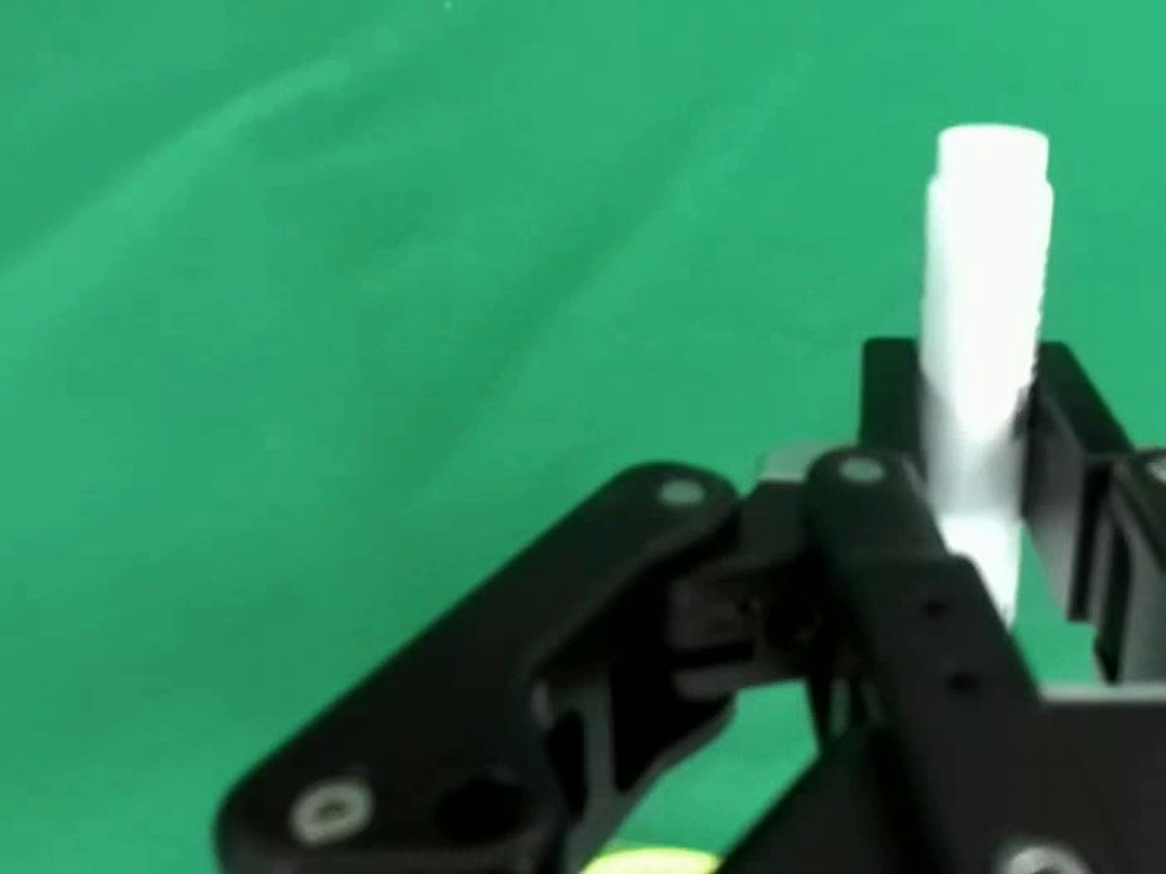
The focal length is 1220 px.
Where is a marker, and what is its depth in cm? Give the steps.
Pixel: (987, 309)
Endpoints: (919, 367), (1032, 377)
Size in the image = √((1032 − 919)² + (377 − 367)²) = 113 px
Real size ≈ 1.4 cm
Distance from the camera = focal length × real size / size in the image = 1220 × 1.4 / 113 = 15.1 cm
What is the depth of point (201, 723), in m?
0.28
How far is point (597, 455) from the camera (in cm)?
33.5
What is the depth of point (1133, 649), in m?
0.13
